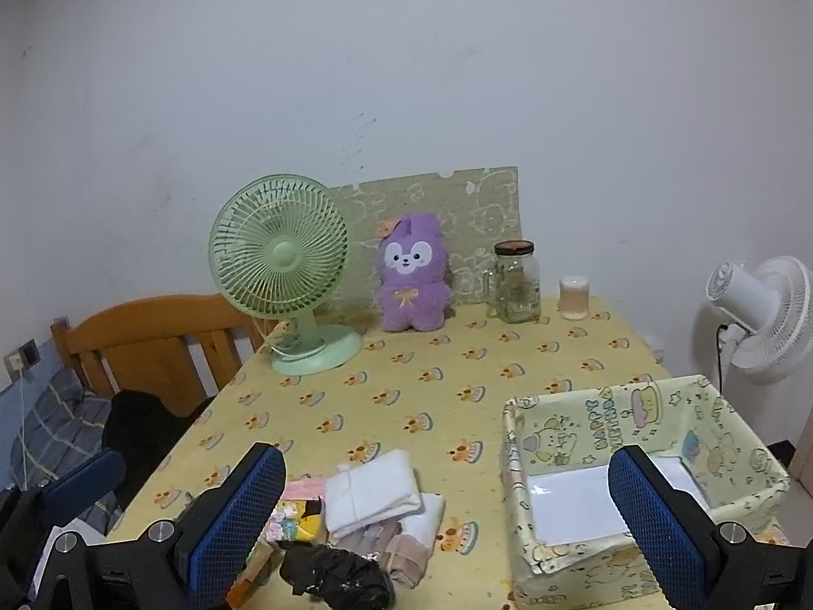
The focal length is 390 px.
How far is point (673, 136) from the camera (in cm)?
65.4
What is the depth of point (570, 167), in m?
0.702
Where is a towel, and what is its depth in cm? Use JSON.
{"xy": [376, 491], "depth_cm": 31.3}
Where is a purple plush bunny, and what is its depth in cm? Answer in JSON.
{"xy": [415, 296], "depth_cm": 70.1}
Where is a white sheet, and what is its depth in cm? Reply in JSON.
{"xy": [574, 508], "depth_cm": 30.8}
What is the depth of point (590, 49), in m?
0.593
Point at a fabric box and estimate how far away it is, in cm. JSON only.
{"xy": [563, 433], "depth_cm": 32.6}
